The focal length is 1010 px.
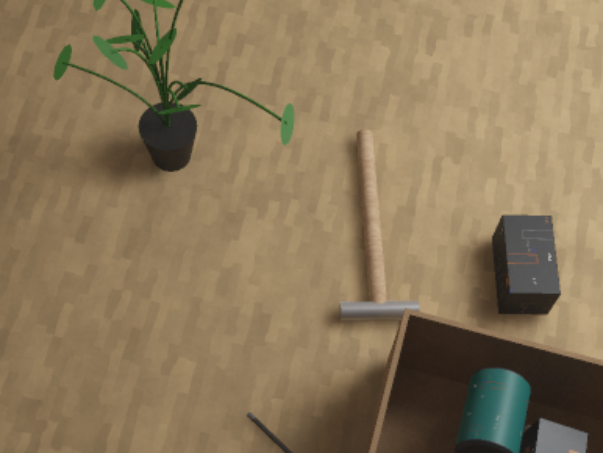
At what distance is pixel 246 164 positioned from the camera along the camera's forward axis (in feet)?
5.03

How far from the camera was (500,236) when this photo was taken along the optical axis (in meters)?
1.44

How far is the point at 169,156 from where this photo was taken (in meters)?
1.47

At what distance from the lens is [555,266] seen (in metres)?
1.40

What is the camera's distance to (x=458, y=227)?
149.8 centimetres

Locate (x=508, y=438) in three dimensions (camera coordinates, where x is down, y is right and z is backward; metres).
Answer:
(0.244, 0.239, -1.149)

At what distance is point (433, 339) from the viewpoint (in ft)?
4.20

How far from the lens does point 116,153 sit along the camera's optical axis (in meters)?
1.53

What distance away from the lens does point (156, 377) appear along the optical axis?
1360 millimetres

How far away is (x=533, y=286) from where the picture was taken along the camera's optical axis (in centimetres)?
137.9
